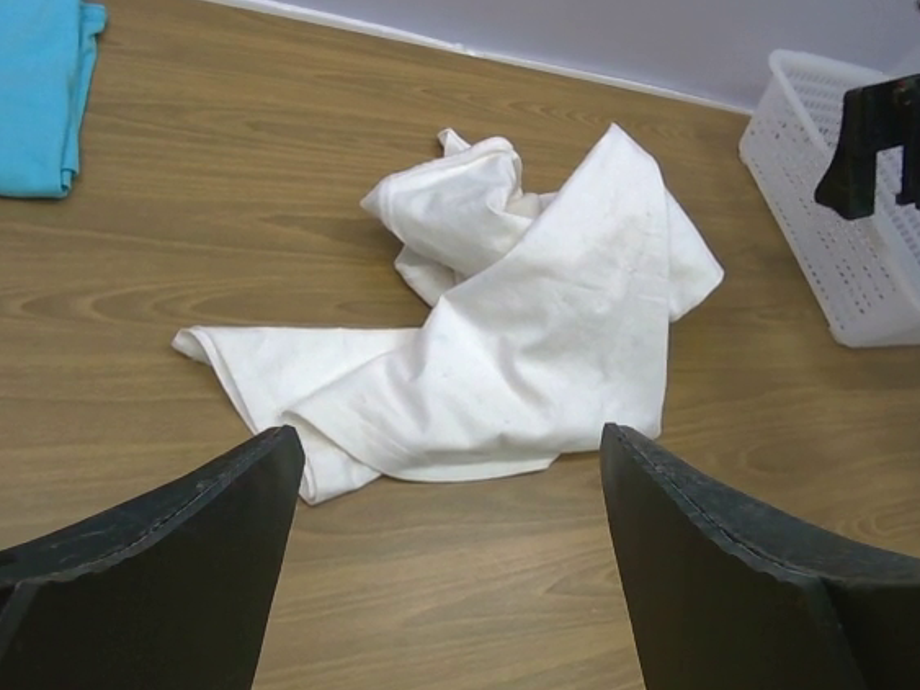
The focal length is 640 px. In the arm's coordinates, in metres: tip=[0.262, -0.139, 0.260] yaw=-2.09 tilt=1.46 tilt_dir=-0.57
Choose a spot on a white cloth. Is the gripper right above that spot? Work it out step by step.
White cloth: pixel (556, 293)
Spot straight below the gripper: (300, 627)
Offset right in the picture ≈ 0.124 m
Offset up in the picture ≈ 0.198 m
Picture right, in the arm's axes = (cos(yaw), sin(yaw)) = (cos(-2.09), sin(-2.09)) = (-0.496, -0.868)
Picture up, in the arm's axes = (-sin(yaw), cos(yaw)) = (0.868, -0.496)
Move = offset right × picture right + offset up × picture up = 0.124 × (-0.496, -0.868) + 0.198 × (0.868, -0.496) = (0.110, -0.206) m
Goal = tip + move = (0.262, -0.139) + (0.110, -0.206) = (0.372, -0.345) m
Length of the move = √(0.110² + (-0.206)²) = 0.234 m
Lined up (within 0.02 m)? 0.234 ≥ 0.02, so no
